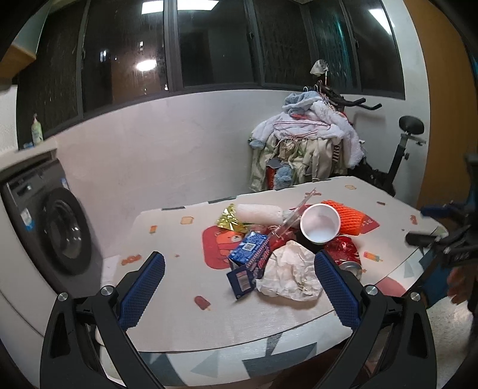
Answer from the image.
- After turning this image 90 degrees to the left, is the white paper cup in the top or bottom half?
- top
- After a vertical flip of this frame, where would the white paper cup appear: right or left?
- right
